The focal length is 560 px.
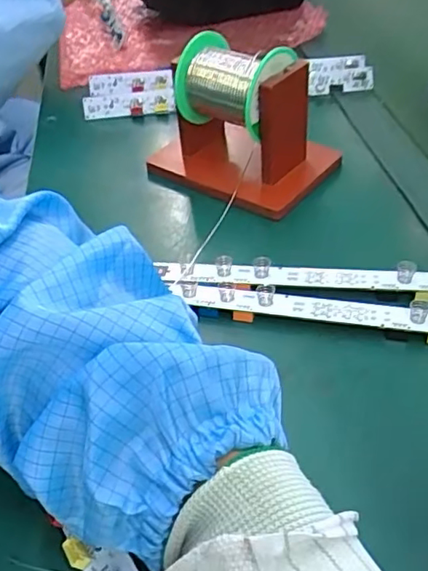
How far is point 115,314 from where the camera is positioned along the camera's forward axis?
0.210 meters

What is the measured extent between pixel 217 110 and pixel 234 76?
0.030m

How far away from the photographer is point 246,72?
42.5 centimetres

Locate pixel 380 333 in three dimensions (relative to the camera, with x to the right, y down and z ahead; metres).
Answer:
(0.098, 0.029, 0.333)

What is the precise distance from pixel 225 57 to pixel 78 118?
228 mm

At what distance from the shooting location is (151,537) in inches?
7.58

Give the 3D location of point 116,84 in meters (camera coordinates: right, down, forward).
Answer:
(-0.105, -0.215, 0.615)

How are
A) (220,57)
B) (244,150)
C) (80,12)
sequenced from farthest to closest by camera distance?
(80,12) → (244,150) → (220,57)

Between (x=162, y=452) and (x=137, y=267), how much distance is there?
9.4 centimetres

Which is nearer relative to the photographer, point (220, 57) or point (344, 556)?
point (344, 556)

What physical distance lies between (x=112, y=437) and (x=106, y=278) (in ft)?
0.247

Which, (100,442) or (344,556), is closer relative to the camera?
(344,556)

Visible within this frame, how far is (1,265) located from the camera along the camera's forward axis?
0.807 ft

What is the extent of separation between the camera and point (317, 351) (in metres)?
0.326

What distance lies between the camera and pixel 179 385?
189 mm

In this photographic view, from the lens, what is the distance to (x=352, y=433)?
0.964ft

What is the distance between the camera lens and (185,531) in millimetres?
184

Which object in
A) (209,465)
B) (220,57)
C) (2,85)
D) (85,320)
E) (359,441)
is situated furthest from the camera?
(2,85)

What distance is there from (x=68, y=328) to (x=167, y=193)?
0.280 m

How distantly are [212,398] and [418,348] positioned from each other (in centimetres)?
18.4

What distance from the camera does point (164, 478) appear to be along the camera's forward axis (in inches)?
7.41

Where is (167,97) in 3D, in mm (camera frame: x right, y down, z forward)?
(-46, -188, 575)

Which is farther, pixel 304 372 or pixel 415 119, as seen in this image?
pixel 415 119
